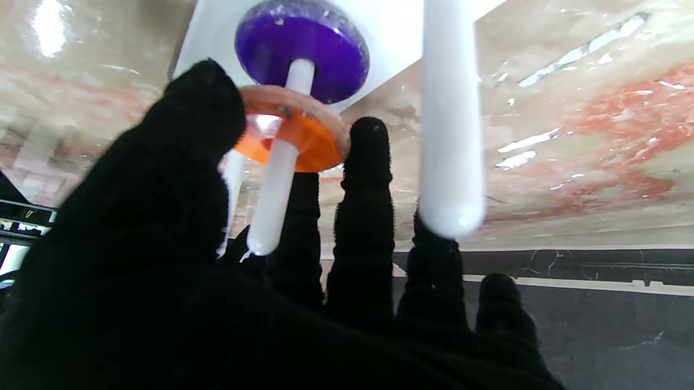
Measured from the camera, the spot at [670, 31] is 12.0 centimeters away.
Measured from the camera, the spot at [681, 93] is 15.5 centimeters away.
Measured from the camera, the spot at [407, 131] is 20.9 centimeters away.
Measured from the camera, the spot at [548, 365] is 42.6 centimeters away.
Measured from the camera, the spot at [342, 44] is 12.1 centimeters away.
